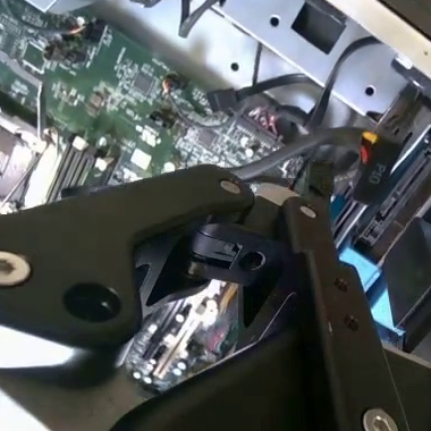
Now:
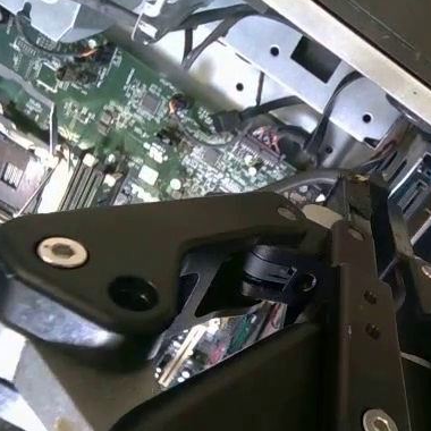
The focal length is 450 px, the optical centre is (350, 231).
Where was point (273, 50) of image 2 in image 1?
[273, 20]
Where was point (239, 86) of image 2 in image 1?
[235, 66]
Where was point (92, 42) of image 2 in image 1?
[80, 20]
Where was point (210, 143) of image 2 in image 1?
[205, 125]
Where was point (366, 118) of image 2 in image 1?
[369, 91]
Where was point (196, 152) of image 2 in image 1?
[191, 134]
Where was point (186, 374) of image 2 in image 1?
[182, 366]
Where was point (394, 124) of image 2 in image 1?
[397, 96]
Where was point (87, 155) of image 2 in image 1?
[77, 139]
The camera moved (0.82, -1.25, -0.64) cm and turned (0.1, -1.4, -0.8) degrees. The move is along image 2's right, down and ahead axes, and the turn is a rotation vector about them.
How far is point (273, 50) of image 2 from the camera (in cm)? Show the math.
In image 1: (273, 20)
Lens distortion: small
Without the rotation = (273, 20) rotated by (-0.1, 1.4, 0.8) degrees = (287, 21)
Disparity in y = 21 - 50 = -29 px
Pixels from centre = 21 - 231 = -210 px
Depth = (focal length * move down - pixels from centre * move ahead) / disparity = (450 * (-1.25) - (-210) * (-0.64)) / (-29) = (-562.5 - 134.4) / (-29) = -696.9 / (-29) = 24.0 cm
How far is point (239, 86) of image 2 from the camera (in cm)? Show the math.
In image 1: (235, 66)
Lens distortion: small
Without the rotation = (235, 66) rotated by (-0.1, 1.4, 0.8) degrees = (249, 66)
Disparity in y = 66 - 86 = -20 px
Pixels from centre = 66 - 231 = -165 px
Depth = (focal length * move down - pixels from centre * move ahead) / disparity = (450 * (-1.25) - (-165) * (-0.64)) / (-20) = (-562.5 - 105.6) / (-20) = -668.1 / (-20) = 33.4 cm
